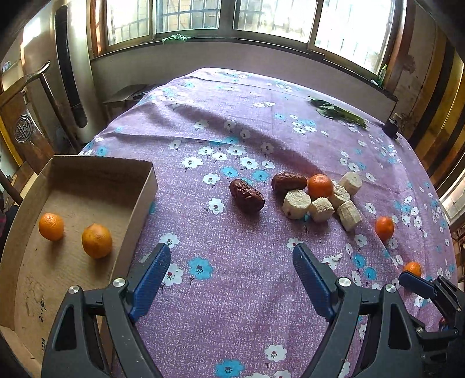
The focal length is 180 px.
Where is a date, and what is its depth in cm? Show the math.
Pixel: (249, 200)
Endpoints: (231, 182), (259, 210)
Apparent span = sqrt((259 - 231)**2 + (210 - 182)**2) = 40 px
Real span ~ 4.5 cm
Distance = focal length * real span / apparent span = 180 * 4.5 / 40 = 20.2 cm
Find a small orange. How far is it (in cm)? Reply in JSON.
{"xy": [97, 242], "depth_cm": 12.8}
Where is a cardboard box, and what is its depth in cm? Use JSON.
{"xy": [112, 192], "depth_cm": 18.8}
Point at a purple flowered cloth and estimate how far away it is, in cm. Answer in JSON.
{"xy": [233, 310], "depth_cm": 13.8}
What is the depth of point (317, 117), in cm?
38.6
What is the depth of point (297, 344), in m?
0.12
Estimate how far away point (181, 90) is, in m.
0.40
